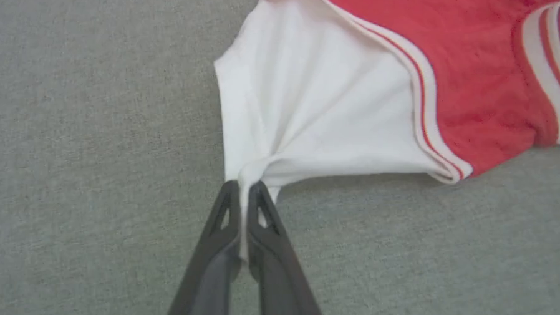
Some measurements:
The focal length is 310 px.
- sensor-to-point [375, 208] distance: 0.16 metres
- point [424, 57] distance from point [366, 206]: 0.08 metres
- point [156, 136] minus point [162, 295] depth: 0.03 metres
- point [367, 18] z-depth: 0.19 metres
- estimated 3D distance, point [375, 208] to point [162, 295]: 0.11 metres
- depth reading for point [366, 206]: 0.16 metres
- camera range to point [424, 57]: 0.17 metres
- d(point [156, 136], point [367, 18]): 0.14 metres
